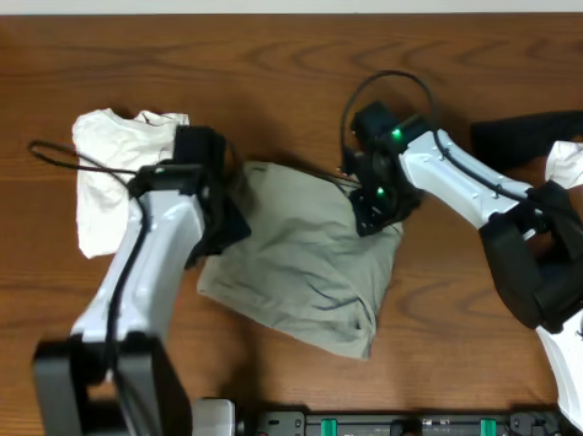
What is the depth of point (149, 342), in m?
0.425
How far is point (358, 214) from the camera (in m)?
0.896
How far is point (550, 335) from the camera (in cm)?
57.9
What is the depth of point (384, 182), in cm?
80.7
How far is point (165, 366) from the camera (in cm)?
44.0
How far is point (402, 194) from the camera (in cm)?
80.6
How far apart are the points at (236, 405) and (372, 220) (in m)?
0.314
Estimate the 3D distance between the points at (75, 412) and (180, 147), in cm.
32.7
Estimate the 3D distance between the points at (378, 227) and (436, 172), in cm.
23.3
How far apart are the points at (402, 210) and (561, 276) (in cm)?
34.4
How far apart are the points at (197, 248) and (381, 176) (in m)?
0.276
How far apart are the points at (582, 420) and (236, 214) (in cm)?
50.9
